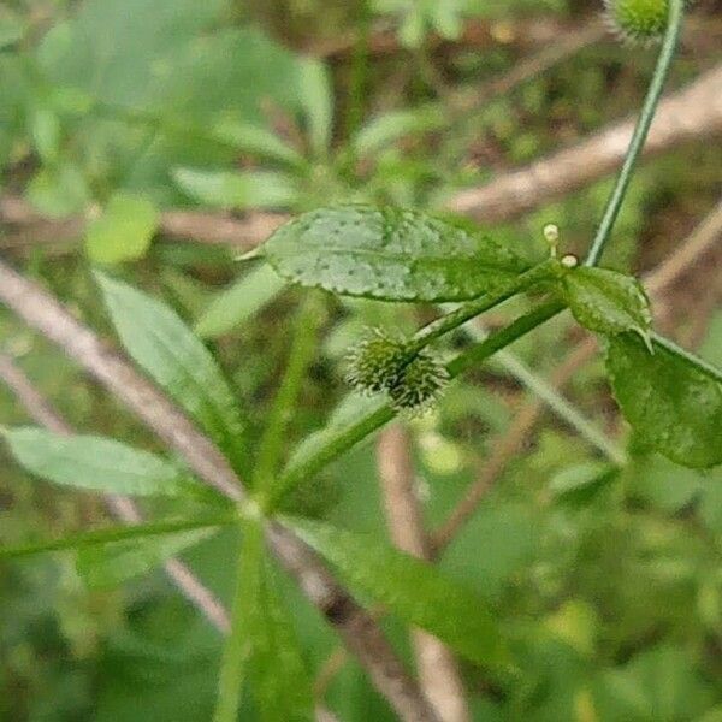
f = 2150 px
<question>Who is nearer to the camera, the bristly green fruit at (396, 372) or the hairy stem at (288, 392)? Reply in plain English.</question>
<answer>The bristly green fruit is closer.</answer>
<question>Does the camera see the point at (134, 471) at a greater distance than the thin green stem at (388, 412)? True or false?</question>
<answer>true</answer>
<question>What's the spatial distance between the hairy stem at (288, 392) and the bristly green fruit at (396, 372)? Reply in plain English.</question>
<answer>Roughly 1.1in.</answer>
